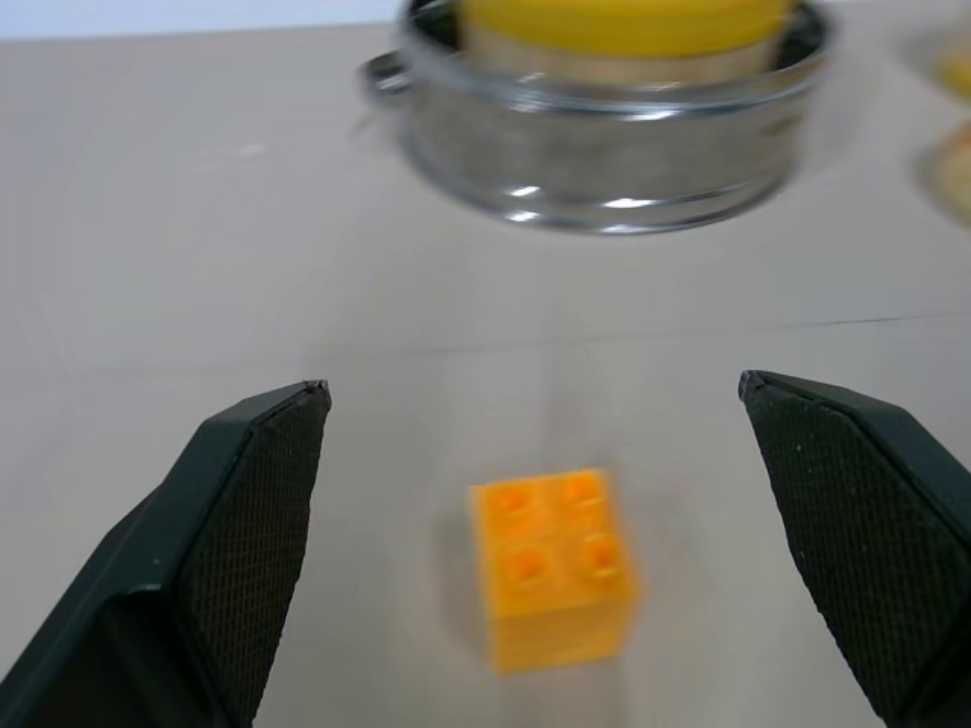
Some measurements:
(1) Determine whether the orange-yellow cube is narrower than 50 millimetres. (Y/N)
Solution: Y
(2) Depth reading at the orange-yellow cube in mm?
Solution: About 131 millimetres.
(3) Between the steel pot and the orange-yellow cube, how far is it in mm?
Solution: That's roughly 187 millimetres.
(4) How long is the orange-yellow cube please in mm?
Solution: It's about 46 millimetres long.
